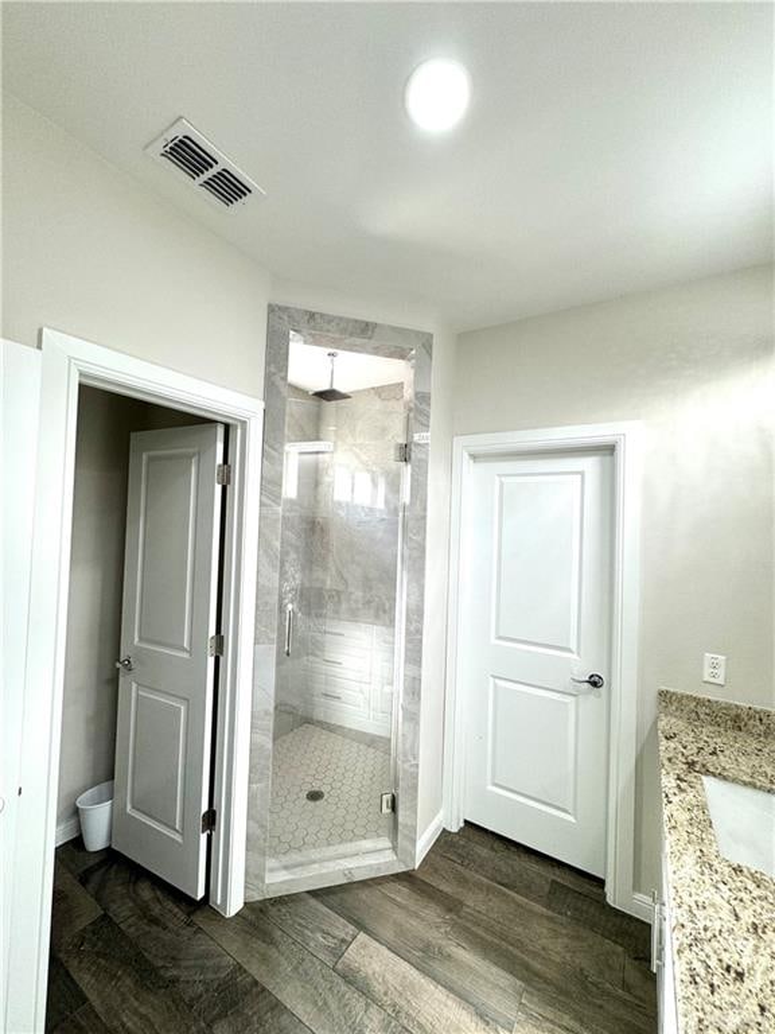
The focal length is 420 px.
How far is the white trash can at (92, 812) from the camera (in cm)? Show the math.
Endpoints: (95, 785), (95, 853)
Real size ≈ 33.8 cm
Size in the image = 853 − 785 = 68 px
Distance = focal length × real size / size in the image = 420 × 33.8 / 68 = 208.8 cm
